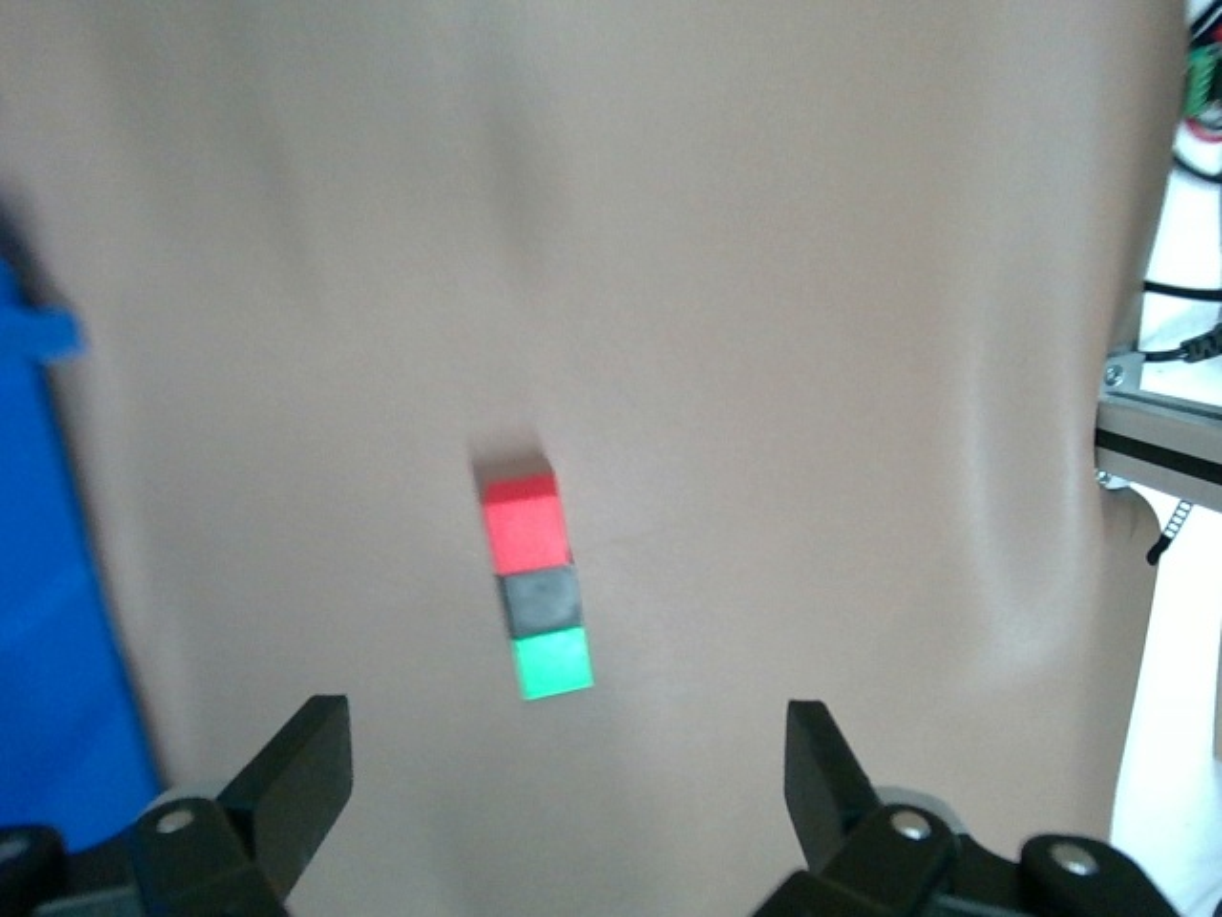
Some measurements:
Depth to the green cube seen at (554, 660), please. No need to be exact. Tell me briefly.
=> The green cube seen at (554, 660) sits about 40 centimetres away.
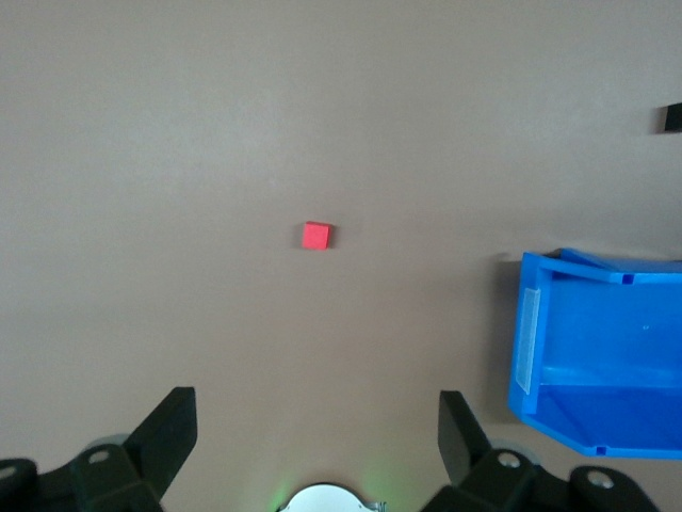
Depth to the blue bin seen at (595, 383), please. No need to be exact. Tell me briefly.
=> The blue bin seen at (595, 383) sits about 66 centimetres away.
